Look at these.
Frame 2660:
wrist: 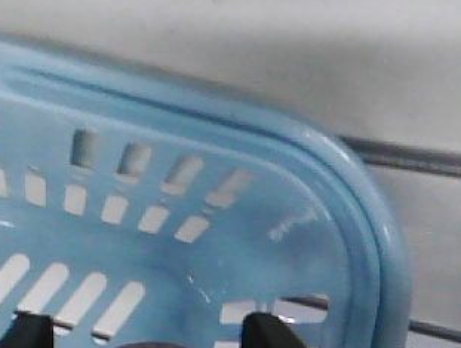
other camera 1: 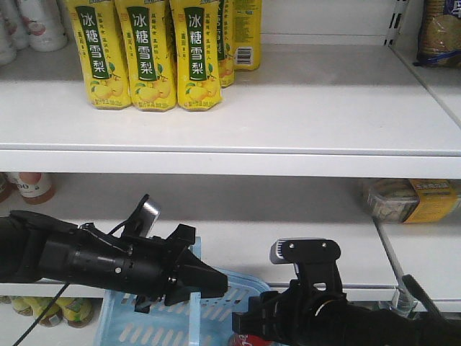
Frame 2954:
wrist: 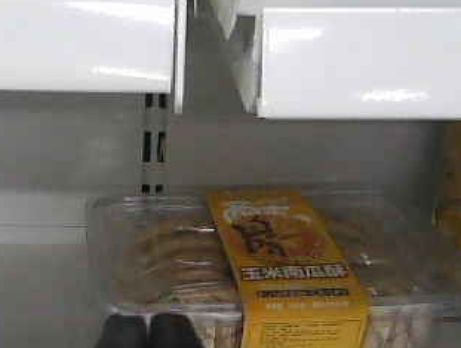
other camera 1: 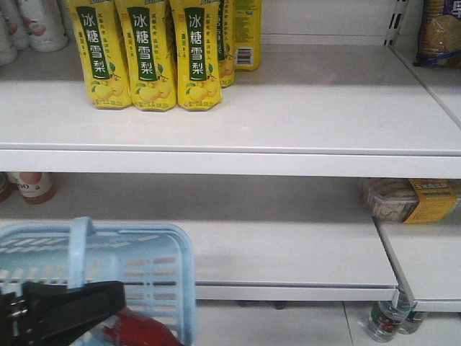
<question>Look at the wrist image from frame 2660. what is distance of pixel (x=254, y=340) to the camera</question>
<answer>~10.9 centimeters</answer>
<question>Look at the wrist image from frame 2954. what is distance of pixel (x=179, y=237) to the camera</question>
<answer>~49.1 centimeters</answer>
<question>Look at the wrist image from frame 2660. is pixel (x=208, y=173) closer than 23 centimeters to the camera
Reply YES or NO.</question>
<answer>YES</answer>
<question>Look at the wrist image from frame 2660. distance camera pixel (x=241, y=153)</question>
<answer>~17.0 centimeters</answer>
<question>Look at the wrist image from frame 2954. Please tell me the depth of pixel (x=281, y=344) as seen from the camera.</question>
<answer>~43.3 centimeters</answer>
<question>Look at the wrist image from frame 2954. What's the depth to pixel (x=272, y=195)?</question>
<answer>~54.9 centimeters</answer>
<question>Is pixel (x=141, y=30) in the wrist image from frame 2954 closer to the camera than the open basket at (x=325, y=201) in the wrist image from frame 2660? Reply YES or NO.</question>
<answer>NO</answer>
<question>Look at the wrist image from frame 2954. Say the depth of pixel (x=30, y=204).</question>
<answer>~61.8 centimeters</answer>
